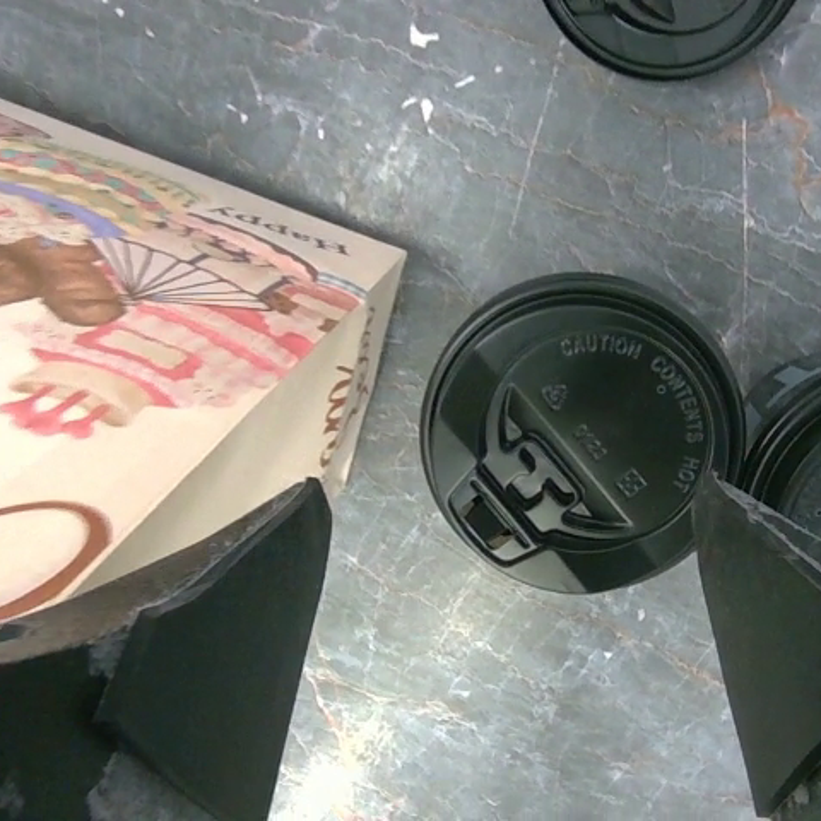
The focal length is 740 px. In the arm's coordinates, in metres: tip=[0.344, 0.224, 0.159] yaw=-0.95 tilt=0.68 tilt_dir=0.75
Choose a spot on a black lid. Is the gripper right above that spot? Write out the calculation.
Black lid: at (584, 402)
Going straight down, the gripper lands at: (530, 438)
Offset right in the picture ≈ 0.014 m
Offset up in the picture ≈ 0.010 m
Picture right, in the arm's axes = (cos(yaw), sin(yaw)) = (cos(-0.95), sin(-0.95)) = (0.582, -0.813)
Picture up, in the arm's axes = (-sin(yaw), cos(yaw)) = (0.813, 0.582)
Move = offset right × picture right + offset up × picture up = 0.014 × (0.582, -0.813) + 0.010 × (0.813, 0.582) = (0.016, -0.006) m
New position = tip + move = (0.344, 0.224) + (0.016, -0.006) = (0.360, 0.218) m
Length of the move = √(0.016² + (-0.006)²) = 0.017 m
Lined up (within 0.02 m)? 0.017 < 0.02, so yes
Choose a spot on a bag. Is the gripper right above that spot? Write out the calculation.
Bag: at (91, 329)
Going straight down, the gripper lands at: (530, 438)
Offset right in the picture ≈ -0.099 m
Offset up in the picture ≈ 0.030 m
Picture right, in the arm's axes = (cos(yaw), sin(yaw)) = (cos(-0.95), sin(-0.95)) = (0.582, -0.813)
Picture up, in the arm's axes = (-sin(yaw), cos(yaw)) = (0.813, 0.582)
Move = offset right × picture right + offset up × picture up = -0.099 × (0.582, -0.813) + 0.030 × (0.813, 0.582) = (-0.033, 0.098) m
New position = tip + move = (0.344, 0.224) + (-0.033, 0.098) = (0.311, 0.322) m
Length of the move = √((-0.033)² + 0.098²) = 0.103 m
Lined up (within 0.02 m)? 0.103 ≥ 0.02, so no
